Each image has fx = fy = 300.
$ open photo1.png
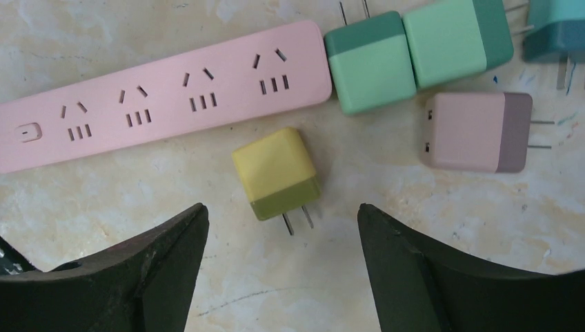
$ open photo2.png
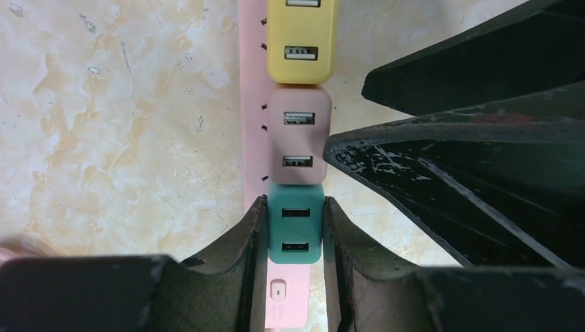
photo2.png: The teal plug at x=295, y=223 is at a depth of 0.134 metres.
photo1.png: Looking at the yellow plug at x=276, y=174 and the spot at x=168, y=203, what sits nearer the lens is the yellow plug at x=276, y=174.
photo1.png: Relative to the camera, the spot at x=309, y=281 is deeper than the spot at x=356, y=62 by 0.044 metres.
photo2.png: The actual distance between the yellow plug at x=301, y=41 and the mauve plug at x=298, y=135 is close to 0.035 metres.
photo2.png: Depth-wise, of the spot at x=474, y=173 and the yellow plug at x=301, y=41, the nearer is the spot at x=474, y=173.
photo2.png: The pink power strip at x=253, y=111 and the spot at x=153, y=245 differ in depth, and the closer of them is the pink power strip at x=253, y=111.
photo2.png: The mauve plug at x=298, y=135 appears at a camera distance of 0.120 metres.
